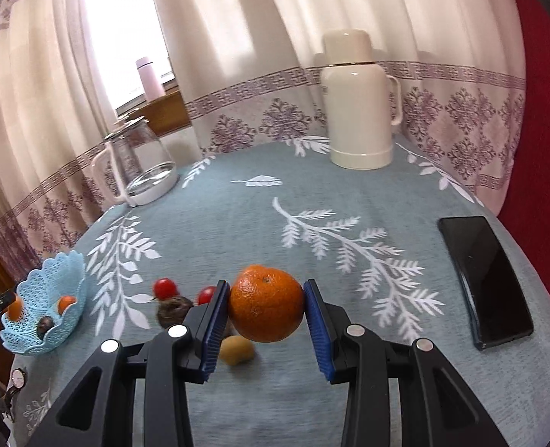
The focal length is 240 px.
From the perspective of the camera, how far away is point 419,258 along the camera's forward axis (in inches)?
8.22

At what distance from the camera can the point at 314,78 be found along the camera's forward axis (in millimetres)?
522

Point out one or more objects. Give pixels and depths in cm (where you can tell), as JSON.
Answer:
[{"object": "black phone", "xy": [485, 280]}, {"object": "glass kettle", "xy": [139, 165]}, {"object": "cream thermos", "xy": [359, 103], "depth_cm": 32.6}]

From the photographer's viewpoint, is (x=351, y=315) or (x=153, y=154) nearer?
(x=351, y=315)

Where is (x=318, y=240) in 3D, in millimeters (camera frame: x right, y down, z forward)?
(50, 19, 266)

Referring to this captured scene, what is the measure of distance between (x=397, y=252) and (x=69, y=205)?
105.5 centimetres

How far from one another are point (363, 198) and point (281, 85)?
0.40m

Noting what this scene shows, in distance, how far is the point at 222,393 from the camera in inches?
5.78

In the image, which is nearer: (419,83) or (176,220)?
(176,220)

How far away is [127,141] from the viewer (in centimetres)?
43.1

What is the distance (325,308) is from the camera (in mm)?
92

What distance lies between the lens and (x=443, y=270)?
189mm

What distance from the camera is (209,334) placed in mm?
77

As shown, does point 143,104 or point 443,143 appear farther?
point 143,104

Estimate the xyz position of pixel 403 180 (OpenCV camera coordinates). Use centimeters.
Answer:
(19.9, -6.6, 32.2)

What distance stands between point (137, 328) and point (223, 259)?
0.441 feet

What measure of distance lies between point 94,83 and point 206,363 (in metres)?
0.86

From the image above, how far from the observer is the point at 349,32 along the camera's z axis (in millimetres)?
268
